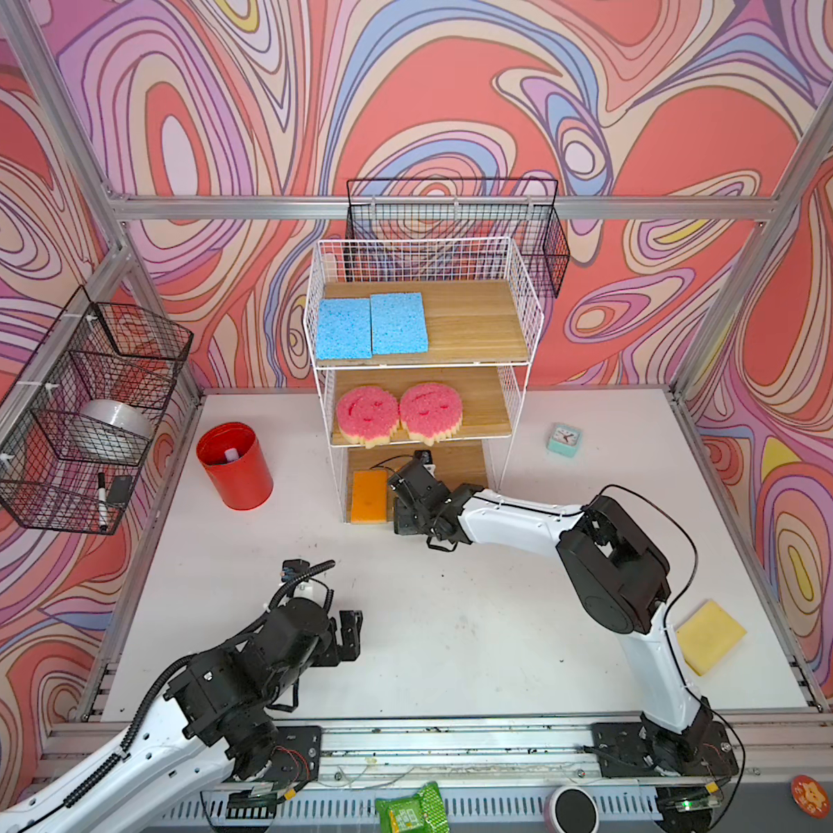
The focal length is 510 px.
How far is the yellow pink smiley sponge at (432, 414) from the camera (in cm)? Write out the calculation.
Edges: (400, 414), (465, 414)
Physical size ≈ 10.3 cm
Size in the image = 465 - 400 = 65 px
Distance from the camera = focal length × physical size / size in the image = 510 × 10.3 / 65 = 80.8 cm
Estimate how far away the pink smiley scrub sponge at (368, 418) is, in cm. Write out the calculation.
Edges: (337, 418), (399, 418)
Physical size ≈ 9.7 cm
Size in the image = 399 - 337 = 62 px
Distance from the camera = focal length × physical size / size in the image = 510 × 9.7 / 62 = 79.8 cm
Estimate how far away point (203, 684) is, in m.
0.538
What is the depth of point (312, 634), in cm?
58.3
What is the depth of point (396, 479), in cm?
78.6
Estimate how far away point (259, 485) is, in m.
1.054
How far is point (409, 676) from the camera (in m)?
0.820
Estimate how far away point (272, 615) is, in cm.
57.7
